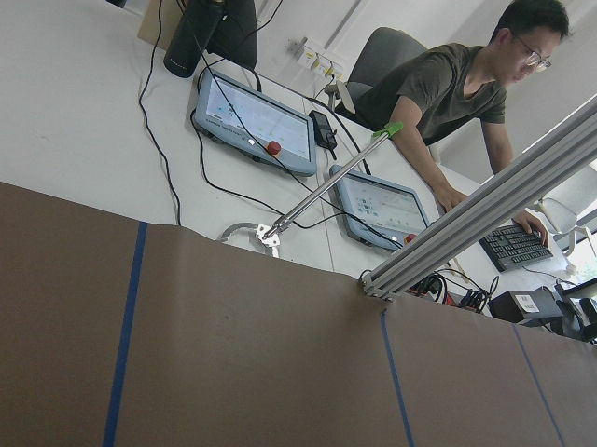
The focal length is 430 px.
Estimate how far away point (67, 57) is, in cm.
81.5
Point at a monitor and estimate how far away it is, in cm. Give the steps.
Location: (270, 120)
Edges: (198, 97), (315, 154)
Apparent size = √((315 − 198)² + (154 − 97)²) = 130 px
Real size ≈ 29.5 cm
Distance from the camera = focal length × real size / apparent size = 430 × 29.5 / 130 = 97.6 cm
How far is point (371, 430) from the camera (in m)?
0.572
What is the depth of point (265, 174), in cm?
93.8
